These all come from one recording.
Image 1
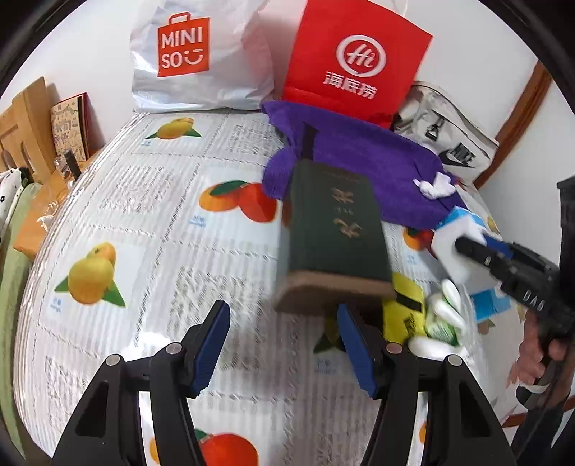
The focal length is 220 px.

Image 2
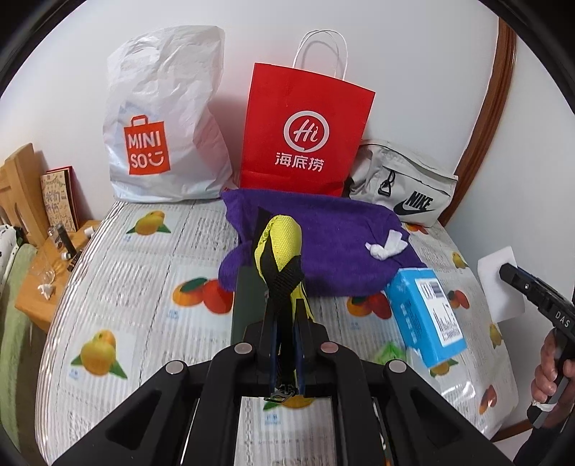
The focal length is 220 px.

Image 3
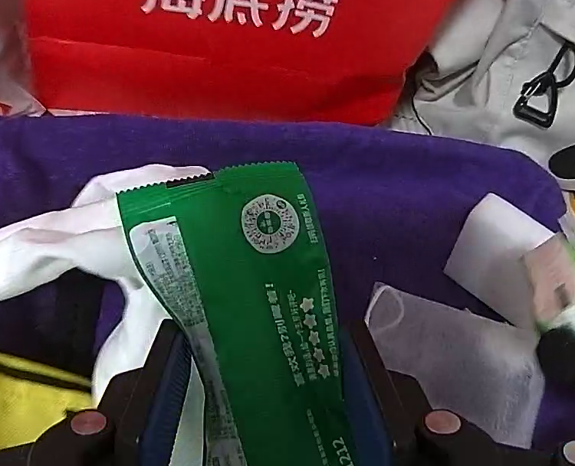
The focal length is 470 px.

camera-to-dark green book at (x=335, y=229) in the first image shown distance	15.0 cm
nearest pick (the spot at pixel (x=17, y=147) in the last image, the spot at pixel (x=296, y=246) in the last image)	The spot at pixel (x=296, y=246) in the last image
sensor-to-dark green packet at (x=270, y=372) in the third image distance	11.4 cm
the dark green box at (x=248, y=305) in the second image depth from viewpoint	21.5 cm
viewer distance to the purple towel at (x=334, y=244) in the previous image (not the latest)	39.7 cm
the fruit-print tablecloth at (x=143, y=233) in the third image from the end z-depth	17.9 cm
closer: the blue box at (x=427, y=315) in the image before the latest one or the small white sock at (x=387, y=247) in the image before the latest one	The blue box
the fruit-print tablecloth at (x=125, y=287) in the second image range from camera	25.0 cm
